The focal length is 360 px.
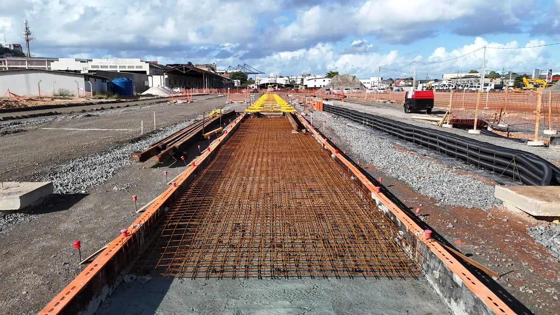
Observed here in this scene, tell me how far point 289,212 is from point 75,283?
127 inches

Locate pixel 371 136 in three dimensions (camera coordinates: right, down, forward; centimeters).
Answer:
(357, -80, 1411)

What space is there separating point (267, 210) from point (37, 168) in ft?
19.9

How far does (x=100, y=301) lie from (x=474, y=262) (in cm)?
378

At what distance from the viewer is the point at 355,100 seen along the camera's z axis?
49469 mm

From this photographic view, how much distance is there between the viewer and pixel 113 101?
1447 inches

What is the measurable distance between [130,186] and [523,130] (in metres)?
17.5

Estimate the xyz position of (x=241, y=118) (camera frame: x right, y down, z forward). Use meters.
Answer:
(-1.99, -2.00, 18.52)

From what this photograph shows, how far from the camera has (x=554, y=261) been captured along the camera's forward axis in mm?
4129

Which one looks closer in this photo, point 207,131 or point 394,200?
point 394,200

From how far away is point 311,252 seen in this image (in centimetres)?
438

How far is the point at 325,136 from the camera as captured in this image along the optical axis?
15047mm

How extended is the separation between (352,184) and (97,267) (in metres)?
4.89

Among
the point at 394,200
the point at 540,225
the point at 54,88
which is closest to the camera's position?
the point at 540,225

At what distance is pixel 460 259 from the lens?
13.8 ft

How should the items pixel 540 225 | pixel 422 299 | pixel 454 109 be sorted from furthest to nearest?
1. pixel 454 109
2. pixel 540 225
3. pixel 422 299

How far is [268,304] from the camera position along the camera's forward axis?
3.34 metres

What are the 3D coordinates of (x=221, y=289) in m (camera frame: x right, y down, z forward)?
(-0.58, 1.30, 3.60)

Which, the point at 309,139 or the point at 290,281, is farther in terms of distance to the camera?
the point at 309,139

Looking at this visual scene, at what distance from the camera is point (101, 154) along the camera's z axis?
1017 centimetres

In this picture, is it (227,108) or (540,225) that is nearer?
(540,225)

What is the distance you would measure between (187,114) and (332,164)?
57.0 feet

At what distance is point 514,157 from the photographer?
7.65 meters
